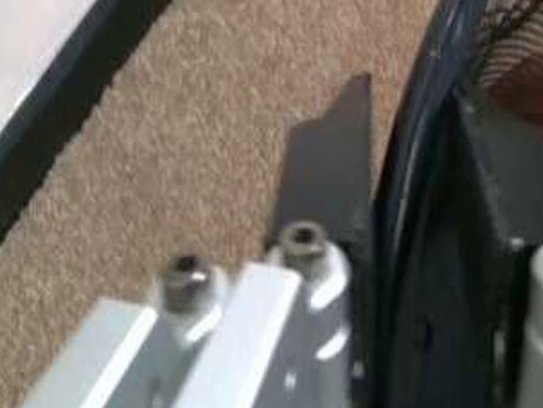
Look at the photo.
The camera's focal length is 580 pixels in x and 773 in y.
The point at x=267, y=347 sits 2.9 in from the camera.
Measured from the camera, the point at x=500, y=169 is 3.9 in away.
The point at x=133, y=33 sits 16.3 in from the camera.
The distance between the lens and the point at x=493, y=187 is 3.8 in.
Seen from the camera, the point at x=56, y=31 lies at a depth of 14.5 in.
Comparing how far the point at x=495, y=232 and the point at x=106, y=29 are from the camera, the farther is the point at x=106, y=29.
